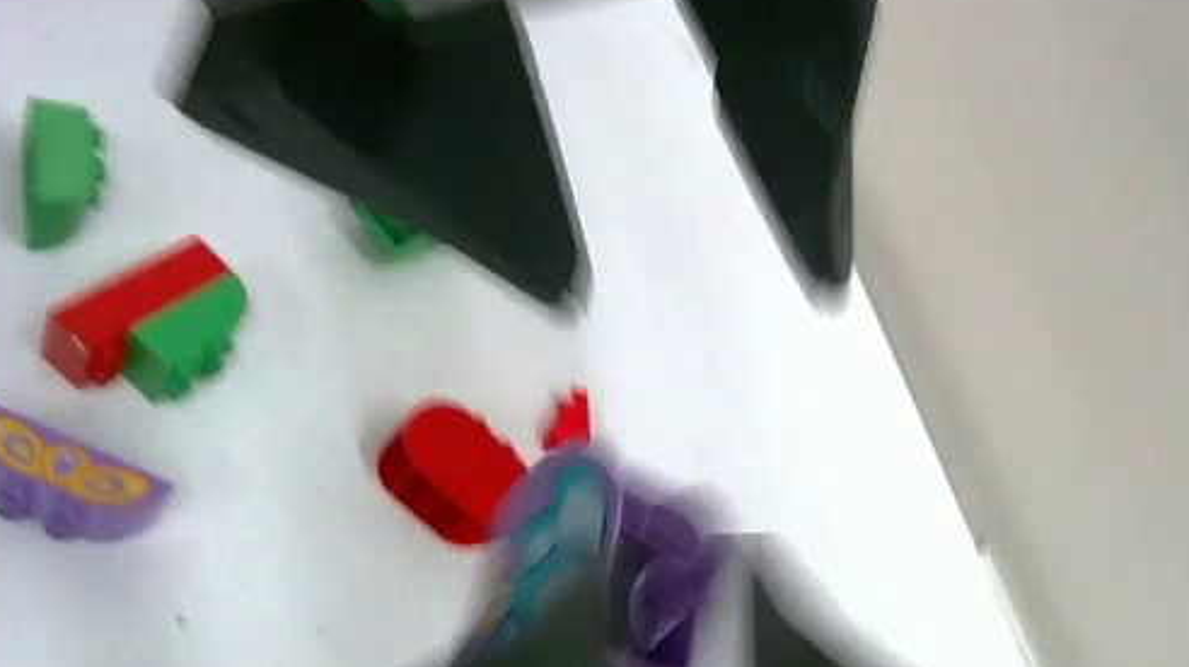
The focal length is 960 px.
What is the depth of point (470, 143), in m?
0.173
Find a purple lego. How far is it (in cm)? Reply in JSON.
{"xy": [22, 465], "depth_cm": 30.1}
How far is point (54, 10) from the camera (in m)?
0.407
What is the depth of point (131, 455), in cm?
35.1
